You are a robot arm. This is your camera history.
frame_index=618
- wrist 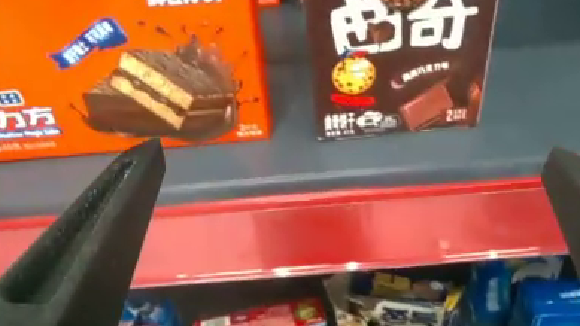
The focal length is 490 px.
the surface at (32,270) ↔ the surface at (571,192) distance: 11 cm
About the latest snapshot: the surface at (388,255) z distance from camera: 23 cm
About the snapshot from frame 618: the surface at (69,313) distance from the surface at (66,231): 2 cm
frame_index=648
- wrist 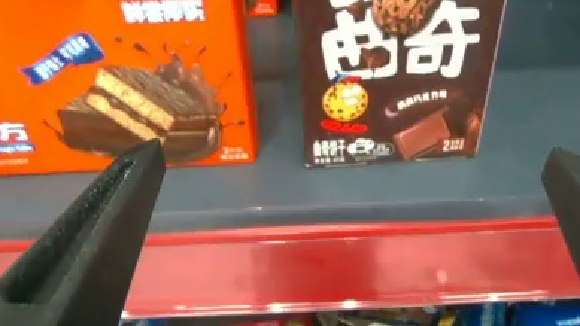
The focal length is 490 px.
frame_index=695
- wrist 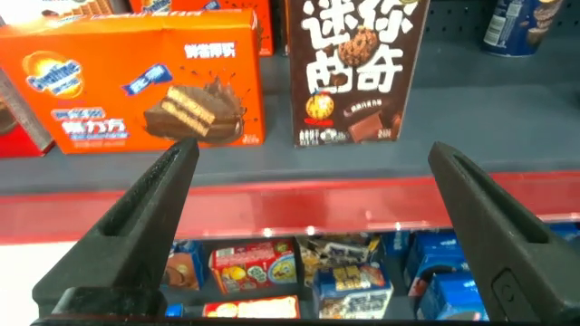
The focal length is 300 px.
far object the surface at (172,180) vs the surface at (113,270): the surface at (172,180)
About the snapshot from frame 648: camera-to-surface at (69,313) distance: 8 cm
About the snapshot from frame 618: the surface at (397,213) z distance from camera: 22 cm
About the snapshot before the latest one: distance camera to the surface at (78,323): 8 cm
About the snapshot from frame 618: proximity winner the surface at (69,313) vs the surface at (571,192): the surface at (69,313)
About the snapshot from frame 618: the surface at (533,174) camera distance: 23 cm
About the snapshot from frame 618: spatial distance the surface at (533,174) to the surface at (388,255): 8 cm
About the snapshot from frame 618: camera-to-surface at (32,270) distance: 8 cm
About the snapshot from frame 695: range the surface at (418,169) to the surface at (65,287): 21 cm
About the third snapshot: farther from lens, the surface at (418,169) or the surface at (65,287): the surface at (418,169)
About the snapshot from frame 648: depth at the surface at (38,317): 8 cm
